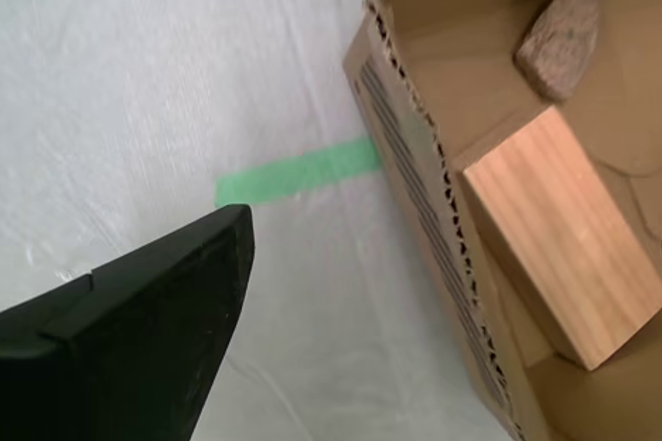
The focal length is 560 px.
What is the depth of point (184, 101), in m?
0.28
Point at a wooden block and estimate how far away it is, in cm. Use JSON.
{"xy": [550, 221], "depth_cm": 27.0}
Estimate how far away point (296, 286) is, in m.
0.28
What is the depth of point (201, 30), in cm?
28.4
